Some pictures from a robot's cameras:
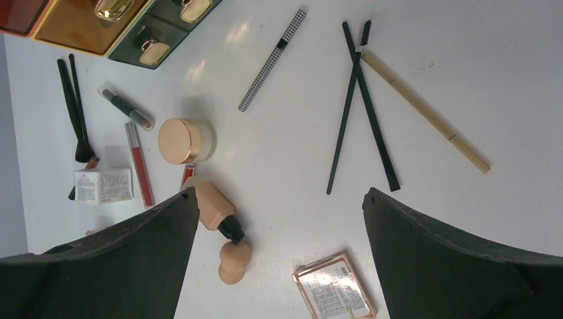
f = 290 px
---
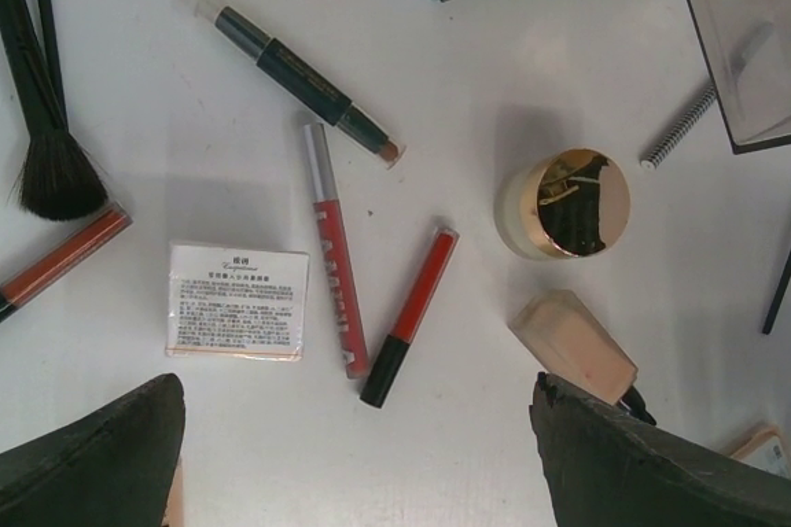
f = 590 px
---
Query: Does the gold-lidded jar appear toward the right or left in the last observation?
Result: right
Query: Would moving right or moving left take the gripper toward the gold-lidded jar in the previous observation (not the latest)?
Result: left
